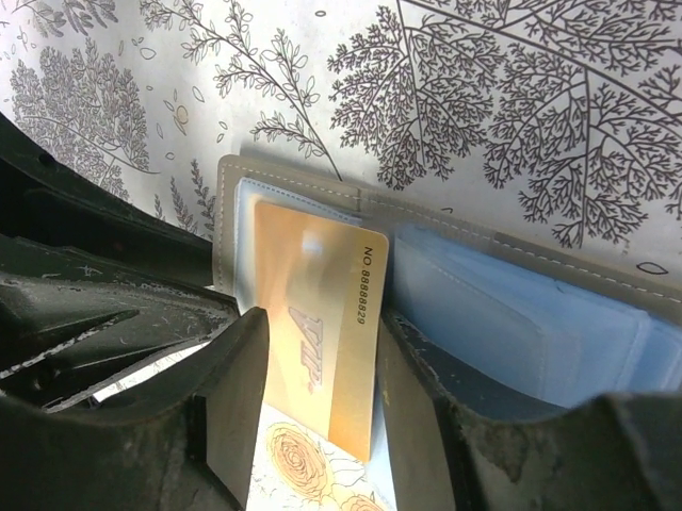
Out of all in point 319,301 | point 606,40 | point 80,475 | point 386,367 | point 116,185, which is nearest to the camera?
point 80,475

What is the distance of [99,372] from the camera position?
162mm

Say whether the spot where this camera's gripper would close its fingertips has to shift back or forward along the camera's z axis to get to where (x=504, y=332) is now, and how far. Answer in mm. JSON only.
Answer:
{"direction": "back", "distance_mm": 25}

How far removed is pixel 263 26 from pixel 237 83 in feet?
0.076

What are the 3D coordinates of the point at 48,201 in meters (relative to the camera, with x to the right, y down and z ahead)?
(-0.102, -0.019, 0.156)

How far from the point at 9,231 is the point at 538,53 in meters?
0.177

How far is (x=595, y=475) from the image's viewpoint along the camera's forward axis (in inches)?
1.44

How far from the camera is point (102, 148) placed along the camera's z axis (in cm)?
23.6

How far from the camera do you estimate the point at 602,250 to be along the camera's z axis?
11.1cm

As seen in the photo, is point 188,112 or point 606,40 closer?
point 606,40

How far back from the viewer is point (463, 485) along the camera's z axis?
6.0cm

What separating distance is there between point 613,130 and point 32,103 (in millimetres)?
308

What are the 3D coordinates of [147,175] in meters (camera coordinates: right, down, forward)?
(-0.093, -0.038, 0.217)

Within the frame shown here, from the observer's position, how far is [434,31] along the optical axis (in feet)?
0.394

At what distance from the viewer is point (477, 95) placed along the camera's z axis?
11.8 centimetres

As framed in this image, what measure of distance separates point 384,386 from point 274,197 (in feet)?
0.235

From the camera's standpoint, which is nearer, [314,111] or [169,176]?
[314,111]

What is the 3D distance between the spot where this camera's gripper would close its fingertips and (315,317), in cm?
0.6

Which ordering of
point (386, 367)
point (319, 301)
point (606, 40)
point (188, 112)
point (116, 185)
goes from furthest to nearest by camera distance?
point (116, 185)
point (188, 112)
point (319, 301)
point (386, 367)
point (606, 40)

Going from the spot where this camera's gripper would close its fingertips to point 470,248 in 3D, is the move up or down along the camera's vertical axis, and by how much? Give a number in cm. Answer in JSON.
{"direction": "up", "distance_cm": 2.2}

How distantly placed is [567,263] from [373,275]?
5.2 centimetres

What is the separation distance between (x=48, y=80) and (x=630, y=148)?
0.930 ft

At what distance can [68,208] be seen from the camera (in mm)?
159

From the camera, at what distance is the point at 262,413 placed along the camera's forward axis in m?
0.212

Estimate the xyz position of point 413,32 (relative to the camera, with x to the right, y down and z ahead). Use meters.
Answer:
(0.019, -0.059, 0.123)

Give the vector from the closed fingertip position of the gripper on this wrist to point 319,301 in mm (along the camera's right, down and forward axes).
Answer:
(-1, -5, 2)

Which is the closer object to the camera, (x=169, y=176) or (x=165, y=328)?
(x=165, y=328)
